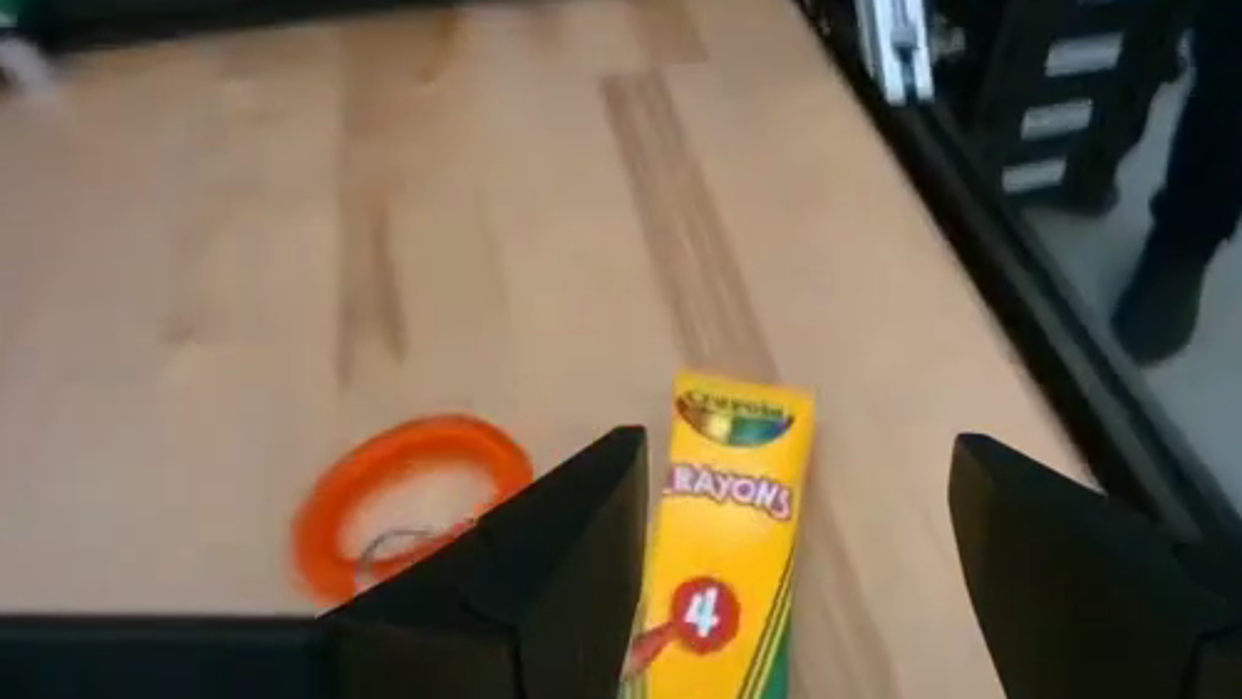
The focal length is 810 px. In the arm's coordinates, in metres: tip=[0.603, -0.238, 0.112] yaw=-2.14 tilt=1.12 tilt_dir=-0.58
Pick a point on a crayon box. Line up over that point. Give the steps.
Crayon box: at (717, 576)
Spot straight below the gripper: (758, 666)
Gap right in the picture ≈ -0.009 m
Gap up in the picture ≈ 0.017 m
Picture right, in the arm's axes = (cos(yaw), sin(yaw)) = (cos(-2.14), sin(-2.14)) = (-0.539, -0.842)
Picture up, in the arm's axes = (-sin(yaw), cos(yaw)) = (0.842, -0.539)
Move = gap right × picture right + gap up × picture up = -0.009 × (-0.539, -0.842) + 0.017 × (0.842, -0.539) = (0.019, -0.002) m
Goal = tip + move = (0.603, -0.238) + (0.019, -0.002) = (0.622, -0.240) m
Length of the move = √(0.019² + (-0.002)²) = 0.019 m
Already lined up (within 0.02 m)? 0.019 < 0.02, so yes
